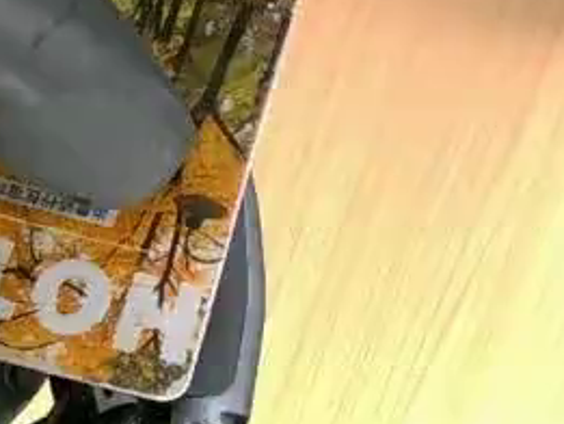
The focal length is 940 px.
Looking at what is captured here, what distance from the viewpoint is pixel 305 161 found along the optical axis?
0.848 ft

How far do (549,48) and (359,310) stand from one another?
0.353 feet

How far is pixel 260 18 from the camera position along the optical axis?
0.131m

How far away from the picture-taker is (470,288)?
1.052 feet

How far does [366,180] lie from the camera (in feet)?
0.906

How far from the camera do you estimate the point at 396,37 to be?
272 millimetres

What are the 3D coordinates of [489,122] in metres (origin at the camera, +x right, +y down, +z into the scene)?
(0.064, -0.027, 0.308)

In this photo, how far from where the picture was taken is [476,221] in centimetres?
31.5

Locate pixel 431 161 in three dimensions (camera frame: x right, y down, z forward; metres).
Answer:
(0.044, -0.015, 0.294)

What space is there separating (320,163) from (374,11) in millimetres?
43

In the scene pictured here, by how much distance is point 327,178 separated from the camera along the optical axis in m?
0.265

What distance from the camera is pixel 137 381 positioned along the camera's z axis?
0.114m

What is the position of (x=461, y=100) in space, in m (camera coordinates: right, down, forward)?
(0.053, -0.033, 0.297)

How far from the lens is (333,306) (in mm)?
279
